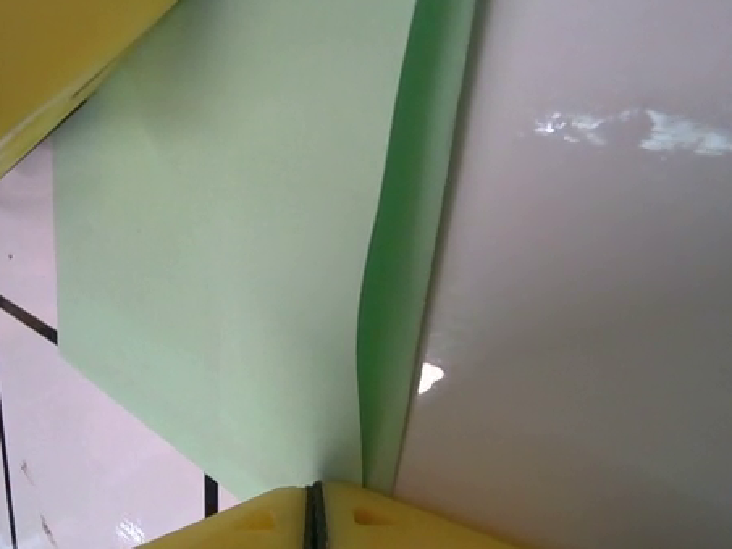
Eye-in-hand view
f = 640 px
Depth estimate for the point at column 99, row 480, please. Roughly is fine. 144 mm
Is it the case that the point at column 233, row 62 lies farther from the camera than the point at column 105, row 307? No
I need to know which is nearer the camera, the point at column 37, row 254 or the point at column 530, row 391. The point at column 530, row 391
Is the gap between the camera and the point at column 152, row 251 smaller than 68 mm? No
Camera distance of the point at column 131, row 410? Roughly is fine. 127 mm
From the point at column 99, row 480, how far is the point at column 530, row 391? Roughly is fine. 114 mm
